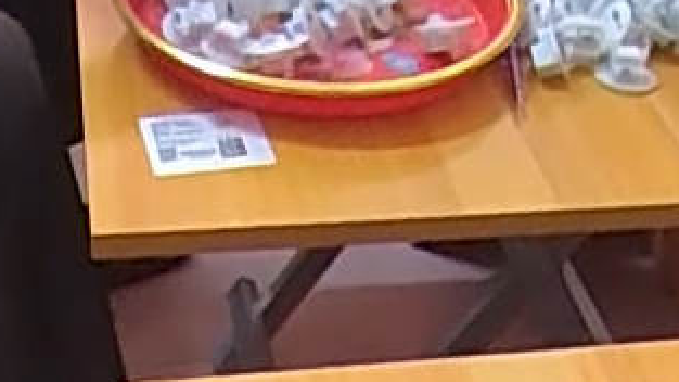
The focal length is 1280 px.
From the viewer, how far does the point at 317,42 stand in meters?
0.687

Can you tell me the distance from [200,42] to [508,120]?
0.170 metres

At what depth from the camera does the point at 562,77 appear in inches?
27.75

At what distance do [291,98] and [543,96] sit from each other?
15.2cm

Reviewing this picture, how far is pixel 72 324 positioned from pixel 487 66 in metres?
0.290

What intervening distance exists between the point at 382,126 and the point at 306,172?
4.5cm

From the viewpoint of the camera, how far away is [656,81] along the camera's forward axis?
71.7cm

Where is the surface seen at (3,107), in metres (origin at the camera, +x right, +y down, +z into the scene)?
(-0.176, -0.044, 0.665)

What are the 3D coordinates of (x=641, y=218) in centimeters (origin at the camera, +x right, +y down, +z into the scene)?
(14.4, 1.3, 62.0)

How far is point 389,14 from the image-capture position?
72.5 cm

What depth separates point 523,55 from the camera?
0.706 metres

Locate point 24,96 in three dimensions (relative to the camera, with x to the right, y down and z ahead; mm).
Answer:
(-166, -50, 671)

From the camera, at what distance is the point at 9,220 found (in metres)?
0.702

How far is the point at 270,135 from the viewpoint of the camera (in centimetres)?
63.1

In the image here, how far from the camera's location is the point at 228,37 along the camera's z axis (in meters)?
0.683

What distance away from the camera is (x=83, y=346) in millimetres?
773
